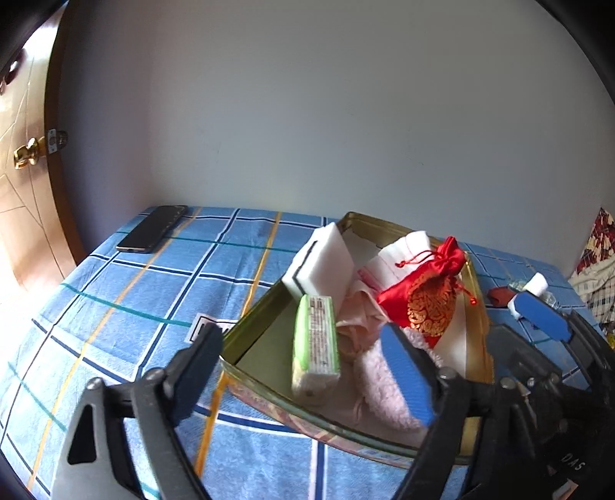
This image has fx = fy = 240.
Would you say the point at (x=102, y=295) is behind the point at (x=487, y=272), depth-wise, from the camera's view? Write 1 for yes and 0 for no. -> 0
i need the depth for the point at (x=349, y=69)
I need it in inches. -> Approximately 10.6 in.
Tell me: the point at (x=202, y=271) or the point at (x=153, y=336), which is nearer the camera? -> The point at (x=153, y=336).
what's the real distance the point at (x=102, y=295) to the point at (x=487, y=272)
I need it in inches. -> Approximately 23.5 in.
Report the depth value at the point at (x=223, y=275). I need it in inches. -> Approximately 10.5 in.
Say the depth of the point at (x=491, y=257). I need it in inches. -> Approximately 14.9 in.
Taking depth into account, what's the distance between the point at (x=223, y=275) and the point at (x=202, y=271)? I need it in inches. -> Approximately 1.1 in.
